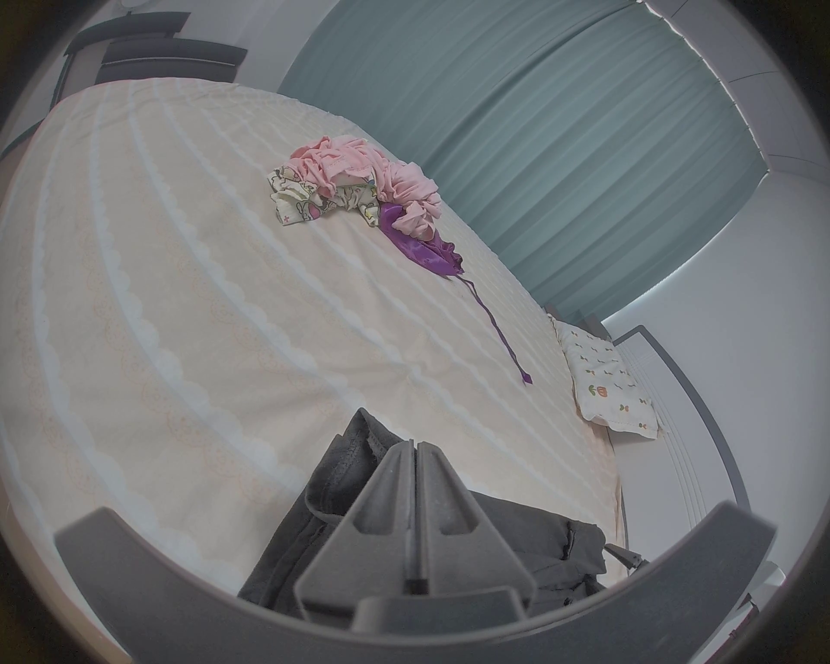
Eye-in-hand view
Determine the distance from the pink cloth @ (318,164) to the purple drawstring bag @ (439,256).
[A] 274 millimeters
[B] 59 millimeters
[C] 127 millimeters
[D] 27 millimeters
[A]

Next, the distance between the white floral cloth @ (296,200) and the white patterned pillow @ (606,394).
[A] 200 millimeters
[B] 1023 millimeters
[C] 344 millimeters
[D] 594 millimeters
[B]

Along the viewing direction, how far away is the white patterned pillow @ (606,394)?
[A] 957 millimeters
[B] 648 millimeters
[B]

